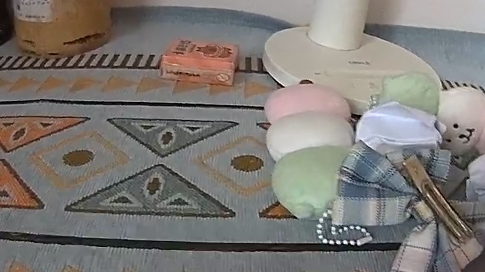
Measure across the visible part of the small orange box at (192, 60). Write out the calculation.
True size ~ 5.7 cm
Opposite edges: (161, 57), (235, 65)
Size in pixels = sqrt((235 - 161)**2 + (65 - 57)**2) = 74 px
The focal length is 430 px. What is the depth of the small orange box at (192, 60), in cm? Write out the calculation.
Distance = focal length * true size / size in pixels = 430 * 5.7 / 74 = 33.1 cm
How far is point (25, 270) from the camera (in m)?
0.172
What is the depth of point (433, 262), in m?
0.183
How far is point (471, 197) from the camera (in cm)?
20.2
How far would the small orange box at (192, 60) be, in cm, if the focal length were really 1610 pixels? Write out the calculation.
Distance = focal length * true size / size in pixels = 1610 * 5.7 / 74 = 124.0 cm
